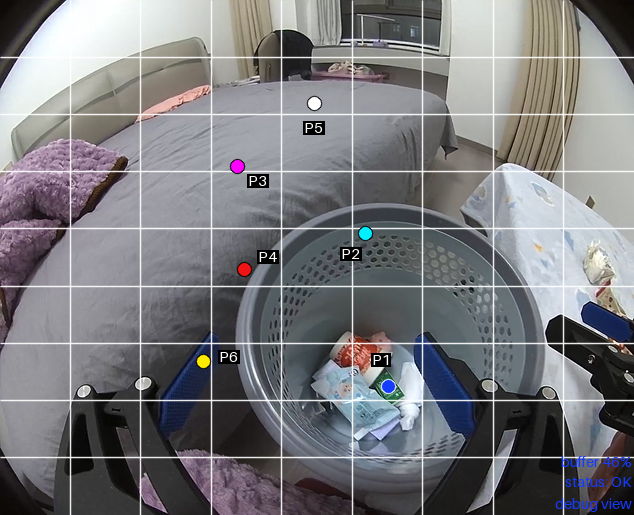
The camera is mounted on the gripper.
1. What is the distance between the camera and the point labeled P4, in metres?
Around 0.25m
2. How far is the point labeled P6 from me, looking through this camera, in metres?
Around 0.09m
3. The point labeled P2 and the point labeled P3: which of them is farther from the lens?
The point labeled P3
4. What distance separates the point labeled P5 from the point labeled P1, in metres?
Around 0.73m
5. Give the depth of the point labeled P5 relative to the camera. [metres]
Around 0.60m
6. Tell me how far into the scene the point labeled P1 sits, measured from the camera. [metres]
Around 0.32m
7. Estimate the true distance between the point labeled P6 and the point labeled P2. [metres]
Around 0.22m
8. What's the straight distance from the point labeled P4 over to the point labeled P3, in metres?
Around 0.17m
